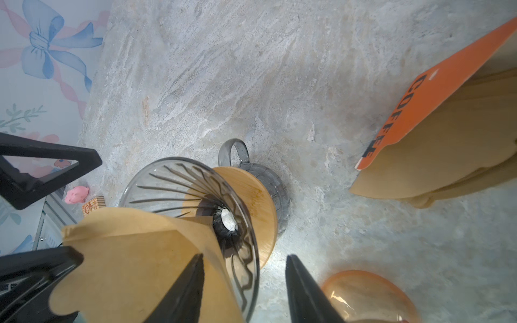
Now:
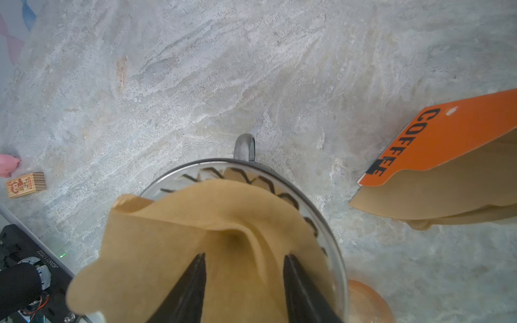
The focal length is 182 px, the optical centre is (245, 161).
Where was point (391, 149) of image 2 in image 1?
[383, 128]
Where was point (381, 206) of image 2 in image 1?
[376, 188]
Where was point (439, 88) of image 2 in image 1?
[433, 51]
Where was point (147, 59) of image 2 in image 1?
[162, 94]
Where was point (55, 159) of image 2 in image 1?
[109, 185]
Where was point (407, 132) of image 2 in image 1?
[398, 107]
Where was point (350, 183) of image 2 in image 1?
[348, 169]
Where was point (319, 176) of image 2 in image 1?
[314, 168]
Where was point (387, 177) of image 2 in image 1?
[373, 157]
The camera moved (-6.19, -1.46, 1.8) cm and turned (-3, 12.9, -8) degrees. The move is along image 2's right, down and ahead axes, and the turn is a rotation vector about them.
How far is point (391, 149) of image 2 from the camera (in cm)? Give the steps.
In image 1: (383, 128)
Lens distortion: small
Without the rotation = (383, 128) rotated by (3, -12.9, 8) degrees = (331, 138)
Parallax in x = 331 - 391 = -60 px
Pixels from centre = 331 - 245 = 86 px
Depth = (focal length * move right - pixels from centre * move ahead) / parallax = (182 * (-6.19) - 86 * 1.8) / (-60) = (-1126.58 - 154.8) / (-60) = -1281.38 / (-60) = 21.4 cm
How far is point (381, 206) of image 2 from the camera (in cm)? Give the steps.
In image 1: (376, 188)
Lens distortion: small
Without the rotation = (376, 188) rotated by (3, -12.9, 8) degrees = (317, 189)
Parallax in x = 317 - 381 = -64 px
Pixels from centre = 317 - 245 = 72 px
Depth = (focal length * move right - pixels from centre * move ahead) / parallax = (182 * (-6.19) - 72 * 1.8) / (-64) = (-1126.58 - 129.6) / (-64) = -1256.18 / (-64) = 19.6 cm
